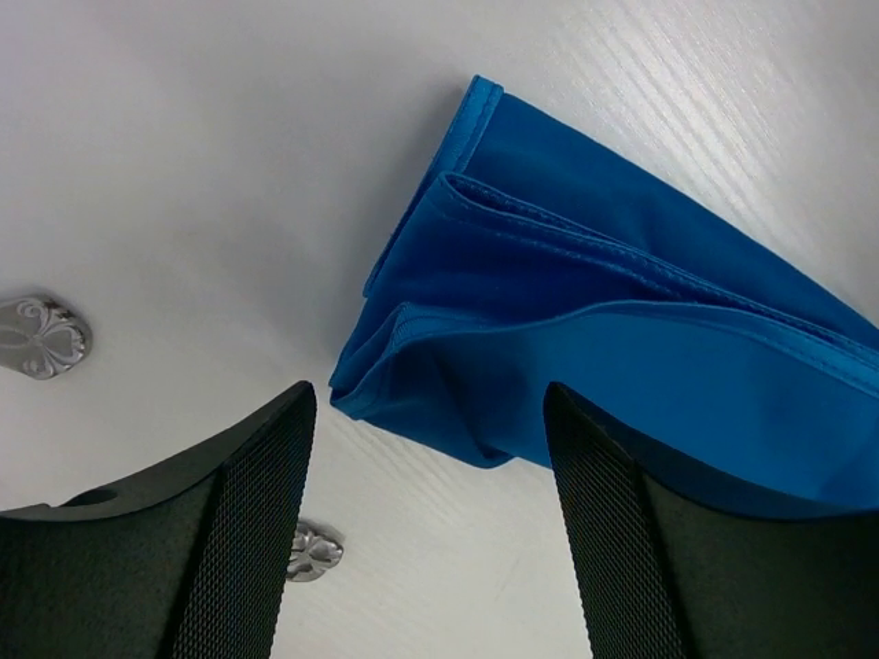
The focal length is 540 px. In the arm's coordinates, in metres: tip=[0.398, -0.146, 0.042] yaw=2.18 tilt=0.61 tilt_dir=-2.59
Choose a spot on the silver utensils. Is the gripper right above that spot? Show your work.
Silver utensils: pixel (41, 337)
Spot straight below the gripper: (427, 380)
Error right in the image: about -0.118 m
Error up in the image: about 0.013 m
Image right, in the arm's axes = (cos(yaw), sin(yaw)) = (cos(2.18), sin(2.18)) = (-0.572, 0.820)
Image up, in the arm's axes = (-sin(yaw), cos(yaw)) = (-0.820, -0.572)
Move = error right * image right + error up * image up = -0.118 * (-0.572, 0.820) + 0.013 * (-0.820, -0.572) = (0.057, -0.104) m
New position = tip + move = (0.398, -0.146) + (0.057, -0.104) = (0.455, -0.250) m
Distance to move = sqrt(0.057^2 + (-0.104)^2) = 0.119 m
Lined up (within 0.02 m)? 0.119 >= 0.02, so no
